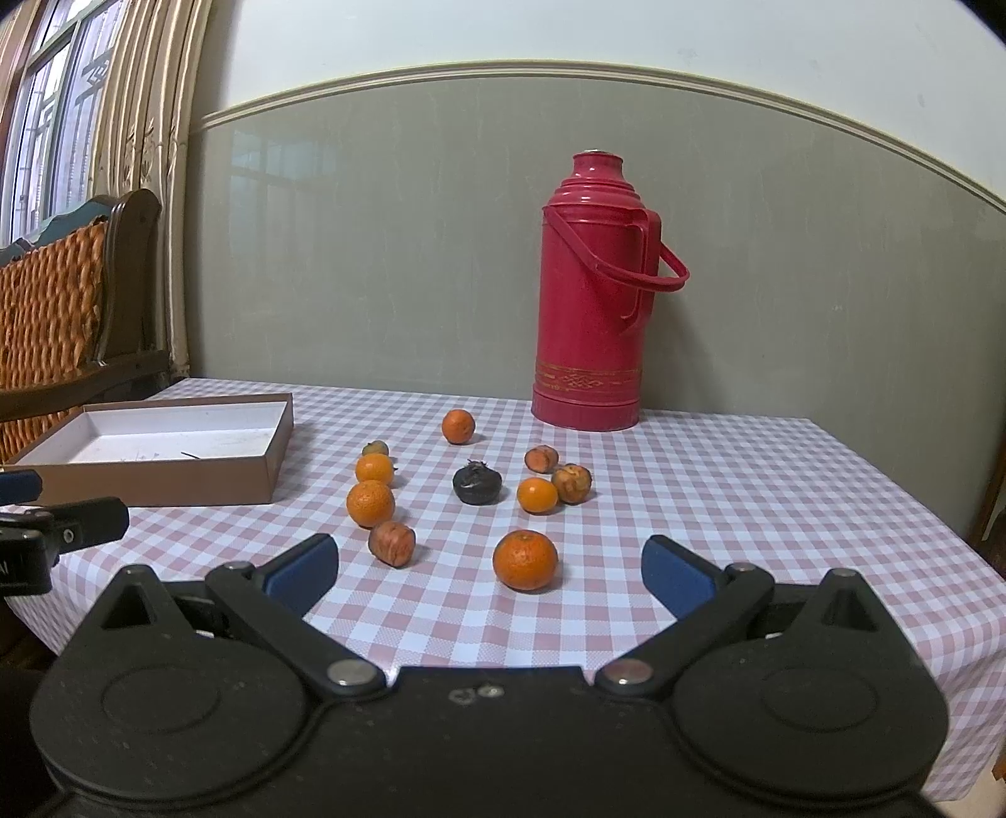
- Is the dark shrivelled fruit at pixel x=476, y=483 narrow enough for the fingers, given they open to 30mm?
A. Yes
B. No
- B
- with the dark shrivelled fruit at pixel x=476, y=483 as reference, is the tall red thermos up or down in the image
A. up
B. down
- A
